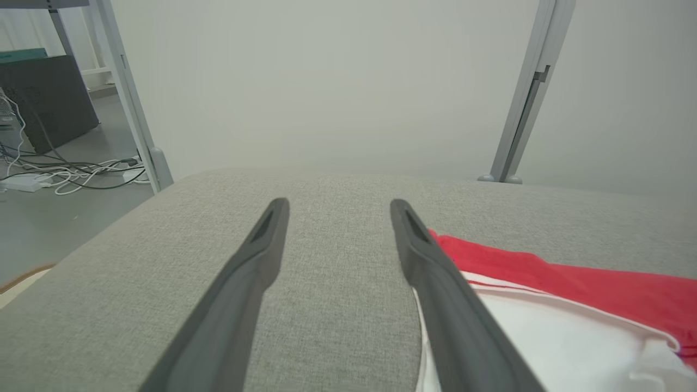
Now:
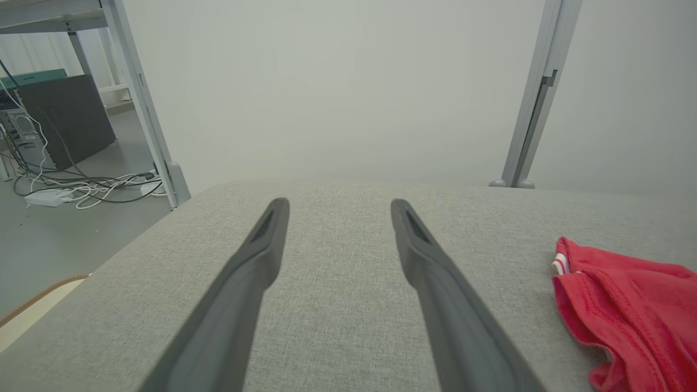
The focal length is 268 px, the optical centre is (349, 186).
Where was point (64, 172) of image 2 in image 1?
[43, 157]
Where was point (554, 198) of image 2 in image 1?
[542, 194]
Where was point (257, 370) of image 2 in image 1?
hidden
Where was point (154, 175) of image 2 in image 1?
[138, 162]
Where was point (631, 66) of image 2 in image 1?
[623, 65]
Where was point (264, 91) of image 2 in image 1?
[251, 77]
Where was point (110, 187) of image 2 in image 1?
[91, 173]
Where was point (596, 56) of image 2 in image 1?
[589, 53]
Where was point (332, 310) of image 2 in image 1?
[310, 304]
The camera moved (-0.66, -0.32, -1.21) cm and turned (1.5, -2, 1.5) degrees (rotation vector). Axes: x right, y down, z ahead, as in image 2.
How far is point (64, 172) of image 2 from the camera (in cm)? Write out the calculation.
In image 1: (43, 157)
Lens distortion: too large to triangulate
Estimated depth ≈ 151.8 cm
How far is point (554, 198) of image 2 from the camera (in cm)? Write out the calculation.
In image 1: (542, 194)
Lens distortion: small
Corrected for the turn = (542, 194) rotated by (-1.5, 2, -1.5) degrees = (557, 196)
Parallax in x = 557 − 554 = 3 px, too small to triangulate
Estimated depth ≈ 36.3 cm
